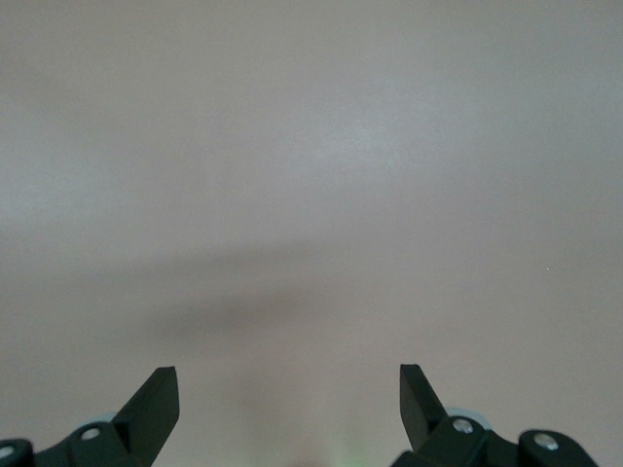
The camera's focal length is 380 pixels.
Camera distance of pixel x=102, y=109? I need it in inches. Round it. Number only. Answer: 25
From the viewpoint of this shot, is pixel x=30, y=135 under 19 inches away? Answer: No
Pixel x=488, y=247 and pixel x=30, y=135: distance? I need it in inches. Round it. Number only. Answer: 32
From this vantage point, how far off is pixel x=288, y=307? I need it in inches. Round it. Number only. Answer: 26
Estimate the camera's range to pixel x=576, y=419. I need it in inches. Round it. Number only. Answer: 27
